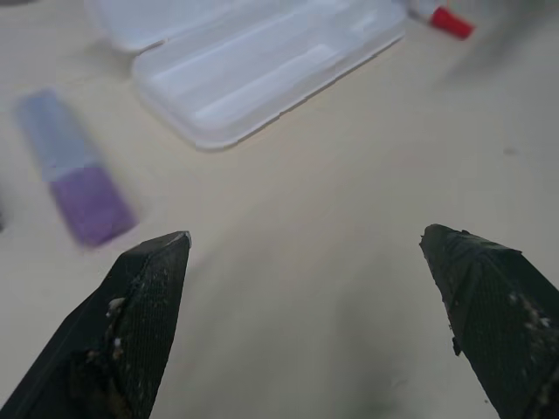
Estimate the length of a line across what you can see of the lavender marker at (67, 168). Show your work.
Real span ~ 2.7 cm
Endpoints: (46, 181), (96, 152)
Apparent span = sqrt((96 - 46)**2 + (181 - 152)**2) = 58 px
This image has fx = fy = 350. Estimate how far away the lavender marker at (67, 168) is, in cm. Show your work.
Distance = focal length * real span / apparent span = 350 * 2.7 / 58 = 16.3 cm
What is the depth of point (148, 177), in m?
0.187
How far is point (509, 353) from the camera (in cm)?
6.6
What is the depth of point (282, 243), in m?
0.161
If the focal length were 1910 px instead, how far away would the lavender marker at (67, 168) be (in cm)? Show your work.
Distance = focal length * real span / apparent span = 1910 * 2.7 / 58 = 88.9 cm
